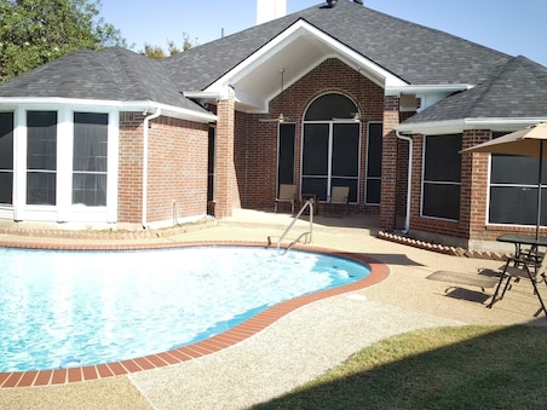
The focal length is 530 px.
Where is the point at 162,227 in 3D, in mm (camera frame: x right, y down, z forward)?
(-3006, 615, 14449)

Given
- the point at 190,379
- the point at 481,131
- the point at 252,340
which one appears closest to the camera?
the point at 190,379

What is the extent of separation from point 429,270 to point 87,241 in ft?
24.9

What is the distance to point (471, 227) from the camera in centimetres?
1213

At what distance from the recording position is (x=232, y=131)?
55.0 ft

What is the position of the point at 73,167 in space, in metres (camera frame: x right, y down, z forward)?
(-5.13, -0.97, 13.51)

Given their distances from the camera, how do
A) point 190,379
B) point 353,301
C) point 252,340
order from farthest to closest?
point 353,301 > point 252,340 > point 190,379

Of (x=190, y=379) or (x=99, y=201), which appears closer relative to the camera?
(x=190, y=379)

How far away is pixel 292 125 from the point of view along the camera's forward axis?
19248 millimetres

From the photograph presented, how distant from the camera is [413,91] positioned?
14.5 metres

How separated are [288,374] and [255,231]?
32.8 ft

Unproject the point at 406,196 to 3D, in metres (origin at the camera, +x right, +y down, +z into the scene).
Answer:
(3.71, -0.25, 15.00)

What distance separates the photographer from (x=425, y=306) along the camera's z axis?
7.46m

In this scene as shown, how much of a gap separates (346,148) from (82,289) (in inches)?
457

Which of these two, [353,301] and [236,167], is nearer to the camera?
[353,301]

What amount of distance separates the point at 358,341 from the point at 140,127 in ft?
31.1

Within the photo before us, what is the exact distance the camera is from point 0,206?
14032 mm

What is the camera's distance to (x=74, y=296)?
8.85m

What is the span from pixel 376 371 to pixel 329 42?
12.3 metres

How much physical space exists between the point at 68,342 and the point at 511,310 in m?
5.94

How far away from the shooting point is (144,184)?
537 inches

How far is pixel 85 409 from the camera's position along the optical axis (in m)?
4.13

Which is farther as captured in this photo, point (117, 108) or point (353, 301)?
point (117, 108)
